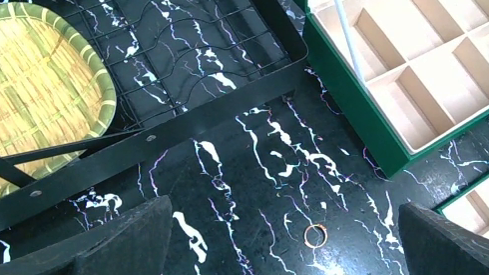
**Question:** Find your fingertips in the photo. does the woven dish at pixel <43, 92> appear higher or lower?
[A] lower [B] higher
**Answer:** [B] higher

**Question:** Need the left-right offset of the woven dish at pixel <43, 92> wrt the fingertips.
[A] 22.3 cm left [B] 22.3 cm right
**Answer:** [A] 22.3 cm left

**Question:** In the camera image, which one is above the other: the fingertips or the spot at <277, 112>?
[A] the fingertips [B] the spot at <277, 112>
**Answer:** [B] the spot at <277, 112>

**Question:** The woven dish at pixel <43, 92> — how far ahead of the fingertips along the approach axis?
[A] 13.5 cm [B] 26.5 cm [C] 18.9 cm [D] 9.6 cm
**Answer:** [C] 18.9 cm

